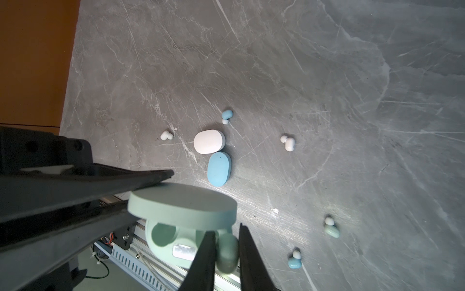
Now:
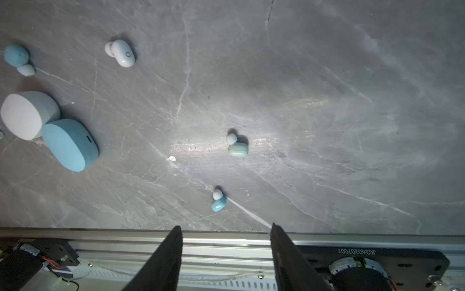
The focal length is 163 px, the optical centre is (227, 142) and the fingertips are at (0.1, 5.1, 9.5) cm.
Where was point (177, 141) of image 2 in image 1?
[287, 202]
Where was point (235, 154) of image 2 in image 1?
[329, 232]
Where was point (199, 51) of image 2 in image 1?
[333, 164]
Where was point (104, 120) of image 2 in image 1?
[246, 165]
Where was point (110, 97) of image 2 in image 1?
[260, 156]
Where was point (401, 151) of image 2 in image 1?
out of view
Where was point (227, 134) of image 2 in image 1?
[327, 216]
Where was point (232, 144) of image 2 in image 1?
[330, 225]
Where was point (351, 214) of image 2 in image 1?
out of view
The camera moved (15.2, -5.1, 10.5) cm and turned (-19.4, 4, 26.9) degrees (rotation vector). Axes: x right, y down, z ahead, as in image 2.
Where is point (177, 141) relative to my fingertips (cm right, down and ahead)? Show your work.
Match in image 1: (287, 202)
Lens distortion: small
Corrected for the turn = (287, 202) rotated by (19.4, -4, -26.9) degrees = (280, 117)
Shift in x = 280 − 177 = 103 px
Pixels from centre = 280 − 227 = 53 px
Depth = (focal length × move right − pixels from centre × move ahead) / shift = (163 × 15.2 − 53 × 10.5) / 103 = (2477.6 − 556.5) / 103 = 1921.1 / 103 = 18.7 cm
Right of the camera = (x − centre x) × depth / focal length = (177 − 227) × 18.7 / 163 = -5.7 cm
Down from the camera = (y − centre y) × depth / focal length = (141 − 142) × 18.7 / 163 = -0.1 cm
From the fingertips = (right, down, depth) − fingertips = (-5.7, -0.1, 18.7) − (0.1, 5.1, 9.5) = (-5.8, -5.2, 9.2) cm
Would the fingertips close on that exact spot? no
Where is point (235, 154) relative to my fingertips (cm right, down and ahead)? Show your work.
Match in image 1: (329, 232)
Lens distortion: small
Corrected for the turn = (329, 232) rotated by (19.4, -4, -26.9) degrees = (322, 124)
Shift in x = 322 − 235 = 87 px
Pixels from centre = 322 − 227 = 95 px
Depth = (focal length × move right − pixels from centre × move ahead) / shift = (163 × 15.2 − 95 × 10.5) / 87 = (2477.6 − 997.5) / 87 = 1480.1 / 87 = 17.0 cm
Right of the camera = (x − centre x) × depth / focal length = (235 − 227) × 17.0 / 163 = 0.8 cm
Down from the camera = (y − centre y) × depth / focal length = (154 − 142) × 17.0 / 163 = 1.3 cm
From the fingertips = (right, down, depth) − fingertips = (0.8, 1.3, 17.0) − (0.1, 5.1, 9.5) = (0.7, -3.8, 7.5) cm
Would the fingertips close on that exact spot? no
